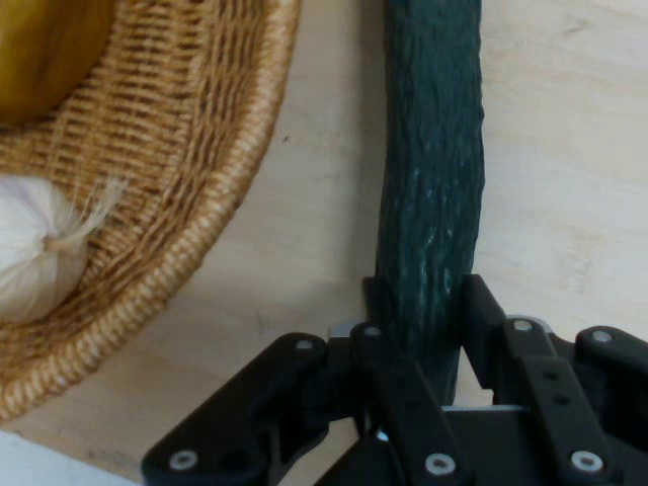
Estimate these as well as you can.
So is the spot at pixel [393, 167] further from the camera than 4 inches, would you say? Answer yes or no. yes
Depth-wise, which is further back, the spot at pixel [564, 465] or the spot at pixel [398, 378]? Answer in a sentence. The spot at pixel [398, 378] is the farther one.
Relative to the camera, is the spot at pixel [313, 235] nearer than the spot at pixel [392, 366]? Answer yes or no. no
Find out if the spot at pixel [448, 242] is farther than 17 inches from the camera
Answer yes or no. no
Camera distance of the spot at pixel [12, 257]? Measure in inches. Roughly is fine. Tell me briefly. Looks like 8 inches.
How long would a straight line from the spot at pixel [393, 167] to the spot at pixel [392, 366] be? Measure in inches. Roughly is fine. Tell me briefly. Estimated: 3 inches.
